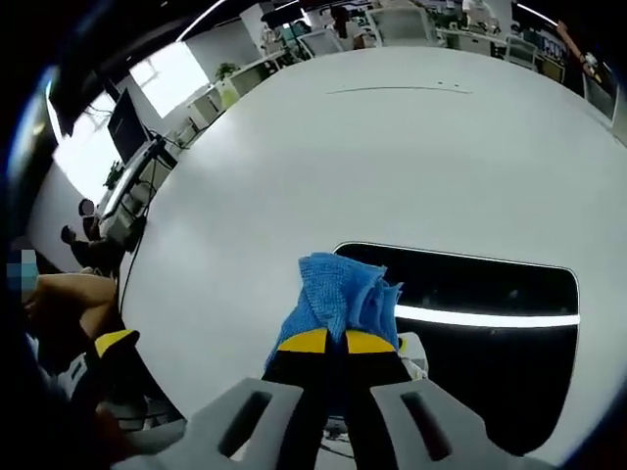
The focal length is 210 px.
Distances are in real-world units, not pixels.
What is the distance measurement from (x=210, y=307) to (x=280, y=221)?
0.120m

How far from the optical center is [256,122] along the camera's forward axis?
0.409m

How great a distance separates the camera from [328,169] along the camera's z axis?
230mm

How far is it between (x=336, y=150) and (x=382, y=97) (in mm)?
181

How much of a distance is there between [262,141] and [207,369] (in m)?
0.358

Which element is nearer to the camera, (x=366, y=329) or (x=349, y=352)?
(x=349, y=352)

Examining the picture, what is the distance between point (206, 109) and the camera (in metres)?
3.226

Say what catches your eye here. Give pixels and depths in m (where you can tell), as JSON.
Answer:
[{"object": "white tabletop", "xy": [372, 157], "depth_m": 0.220}, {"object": "bunched blue cleaning cloth", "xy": [338, 294], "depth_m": 0.111}, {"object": "mirror", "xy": [490, 323]}]

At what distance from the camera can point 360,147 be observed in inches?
9.27

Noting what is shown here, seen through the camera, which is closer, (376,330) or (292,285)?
(376,330)

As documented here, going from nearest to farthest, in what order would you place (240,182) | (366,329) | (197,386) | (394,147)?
(366,329)
(197,386)
(394,147)
(240,182)

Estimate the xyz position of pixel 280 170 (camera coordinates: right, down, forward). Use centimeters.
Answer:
(-5.8, -8.9, 26.0)

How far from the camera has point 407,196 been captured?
0.178 m

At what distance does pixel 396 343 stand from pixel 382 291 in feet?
0.112

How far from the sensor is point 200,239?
245 mm

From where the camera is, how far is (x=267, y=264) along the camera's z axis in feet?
0.617

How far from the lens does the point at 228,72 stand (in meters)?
2.664

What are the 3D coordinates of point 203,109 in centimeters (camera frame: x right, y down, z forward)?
(-256.5, -273.3, 317.8)
